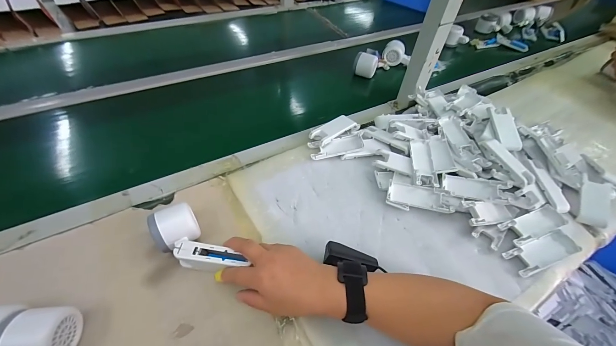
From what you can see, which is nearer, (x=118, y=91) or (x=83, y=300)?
(x=83, y=300)

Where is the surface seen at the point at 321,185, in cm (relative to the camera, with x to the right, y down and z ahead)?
(2.4, 2.2, 48.0)

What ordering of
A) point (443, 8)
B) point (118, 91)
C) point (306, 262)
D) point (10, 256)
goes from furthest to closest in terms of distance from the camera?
1. point (118, 91)
2. point (443, 8)
3. point (10, 256)
4. point (306, 262)

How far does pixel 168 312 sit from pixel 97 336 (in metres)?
0.080

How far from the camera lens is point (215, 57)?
3.192 feet

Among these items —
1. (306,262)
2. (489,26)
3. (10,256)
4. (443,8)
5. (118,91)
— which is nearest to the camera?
(306,262)

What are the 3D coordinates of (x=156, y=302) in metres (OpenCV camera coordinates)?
(-0.195, 0.167, 0.344)

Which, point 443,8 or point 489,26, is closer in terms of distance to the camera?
point 443,8

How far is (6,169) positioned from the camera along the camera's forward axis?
0.944 metres

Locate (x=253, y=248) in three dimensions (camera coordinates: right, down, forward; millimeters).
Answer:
(-69, 96, 338)

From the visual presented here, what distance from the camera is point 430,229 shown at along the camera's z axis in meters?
0.431

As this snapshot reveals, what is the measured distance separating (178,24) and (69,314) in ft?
2.922

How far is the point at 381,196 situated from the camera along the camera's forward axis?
46.8 centimetres

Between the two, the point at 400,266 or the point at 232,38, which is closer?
the point at 400,266

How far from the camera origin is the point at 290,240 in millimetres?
411

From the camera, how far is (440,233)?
42.9 cm

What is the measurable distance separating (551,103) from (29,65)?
1.464 meters

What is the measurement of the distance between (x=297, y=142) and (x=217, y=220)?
222 millimetres

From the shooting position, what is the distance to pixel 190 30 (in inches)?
35.63

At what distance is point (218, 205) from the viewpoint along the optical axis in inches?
17.21

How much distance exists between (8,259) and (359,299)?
0.462m

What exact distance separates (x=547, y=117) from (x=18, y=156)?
165.9cm

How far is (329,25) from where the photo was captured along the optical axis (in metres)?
0.931
